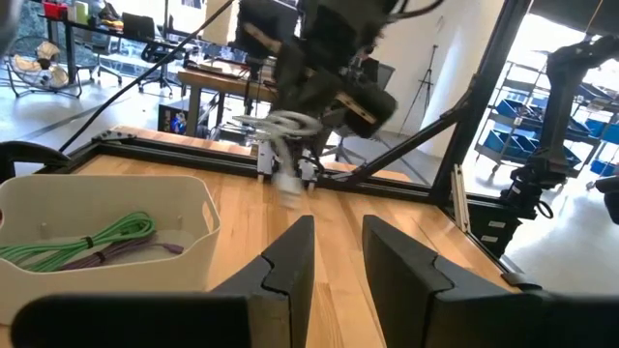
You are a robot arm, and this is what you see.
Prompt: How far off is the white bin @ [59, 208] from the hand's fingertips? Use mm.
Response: I'd put it at 378 mm.

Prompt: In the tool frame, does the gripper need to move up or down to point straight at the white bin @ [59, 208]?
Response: You'd move down.

